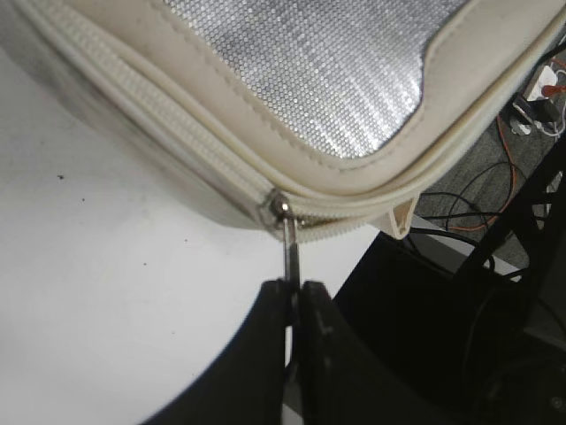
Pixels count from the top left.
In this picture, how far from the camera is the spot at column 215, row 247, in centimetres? 24.9
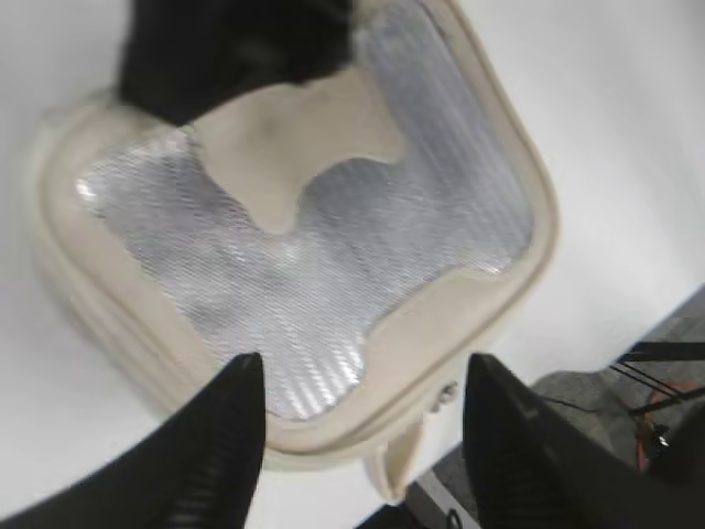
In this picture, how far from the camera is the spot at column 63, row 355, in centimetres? 28.1
